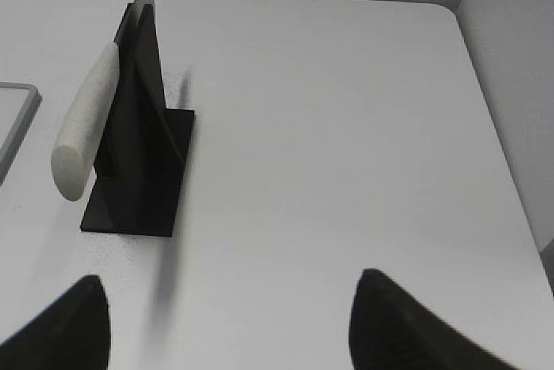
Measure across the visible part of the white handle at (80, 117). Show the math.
Physical span ≈ 2.3 cm
Edges: (67, 113), (104, 125)
Apparent span = sqrt((104 - 67)^2 + (125 - 113)^2) = 39 px
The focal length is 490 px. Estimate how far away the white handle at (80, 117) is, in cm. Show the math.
Depth = focal length * physical span / apparent span = 490 * 2.3 / 39 = 28.9 cm
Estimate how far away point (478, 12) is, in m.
0.59
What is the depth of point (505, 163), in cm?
47.5
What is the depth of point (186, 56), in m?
0.56
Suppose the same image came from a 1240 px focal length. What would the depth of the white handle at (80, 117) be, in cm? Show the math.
Depth = focal length * physical span / apparent span = 1240 * 2.3 / 39 = 73.1 cm
